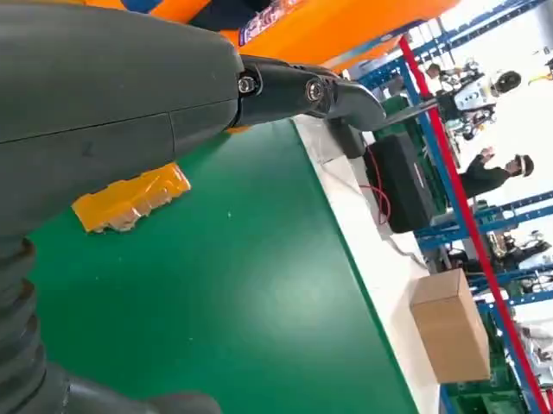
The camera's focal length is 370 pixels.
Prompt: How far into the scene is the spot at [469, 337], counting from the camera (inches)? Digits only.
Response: 33.1

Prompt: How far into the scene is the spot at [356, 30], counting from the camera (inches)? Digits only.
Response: 11.1

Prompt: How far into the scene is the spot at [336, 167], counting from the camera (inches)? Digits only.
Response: 28.0

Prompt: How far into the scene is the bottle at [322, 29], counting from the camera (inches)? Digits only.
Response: 11.1

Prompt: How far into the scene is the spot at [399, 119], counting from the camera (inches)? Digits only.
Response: 84.6

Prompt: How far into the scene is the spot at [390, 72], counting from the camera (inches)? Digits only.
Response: 87.8

